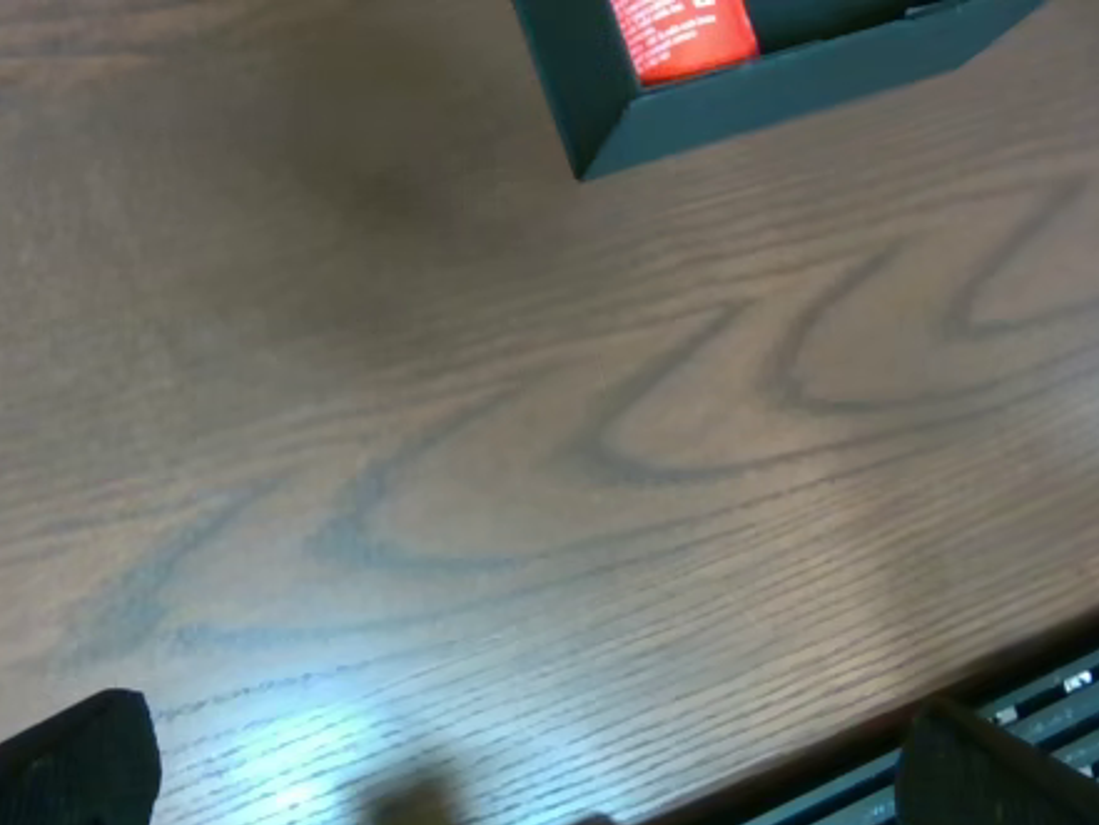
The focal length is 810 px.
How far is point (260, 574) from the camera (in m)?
0.333
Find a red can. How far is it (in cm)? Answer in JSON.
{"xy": [669, 46], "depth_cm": 29.5}
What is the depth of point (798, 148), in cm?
37.9
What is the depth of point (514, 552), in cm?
34.9
